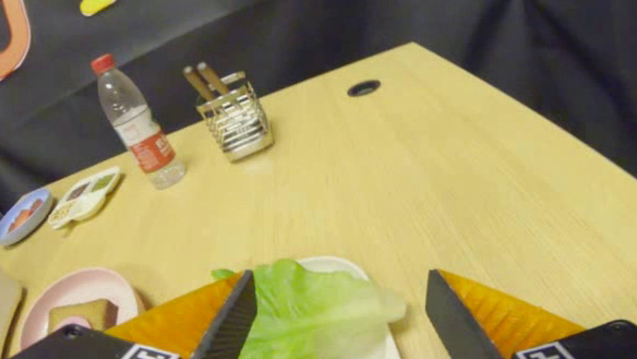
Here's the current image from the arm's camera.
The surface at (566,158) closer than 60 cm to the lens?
Yes
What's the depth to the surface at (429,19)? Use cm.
74.7 cm
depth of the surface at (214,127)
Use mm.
469 mm
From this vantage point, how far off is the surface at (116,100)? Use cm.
42.4 cm
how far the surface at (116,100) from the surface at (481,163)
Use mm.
467 mm
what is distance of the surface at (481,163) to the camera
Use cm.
31.1 cm
